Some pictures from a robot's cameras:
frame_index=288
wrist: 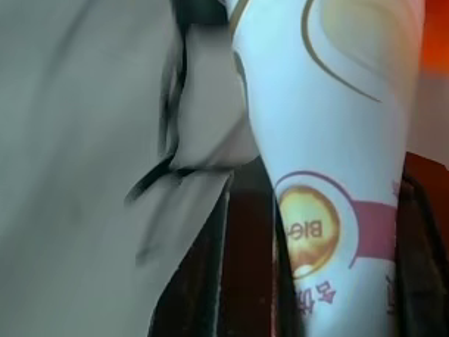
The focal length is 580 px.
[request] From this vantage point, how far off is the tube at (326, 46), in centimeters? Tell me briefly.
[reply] 7.2 cm, roughly.
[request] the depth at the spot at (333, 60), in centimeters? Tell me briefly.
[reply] Depth: 7.1 cm.
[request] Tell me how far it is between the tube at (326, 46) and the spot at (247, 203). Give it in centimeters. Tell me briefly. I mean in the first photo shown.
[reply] Somewhere around 2.2 cm.
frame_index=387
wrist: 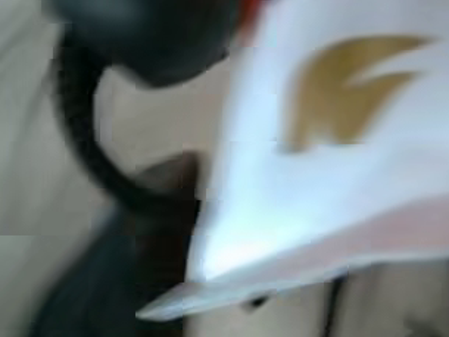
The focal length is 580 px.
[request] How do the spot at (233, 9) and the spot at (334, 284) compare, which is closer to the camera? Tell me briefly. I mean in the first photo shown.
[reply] The spot at (334, 284) is closest.
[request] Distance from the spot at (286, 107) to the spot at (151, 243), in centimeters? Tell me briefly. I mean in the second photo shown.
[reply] Best guess: 2.4 cm.
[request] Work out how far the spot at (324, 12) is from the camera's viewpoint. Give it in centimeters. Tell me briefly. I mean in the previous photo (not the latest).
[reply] Roughly 7.4 cm.
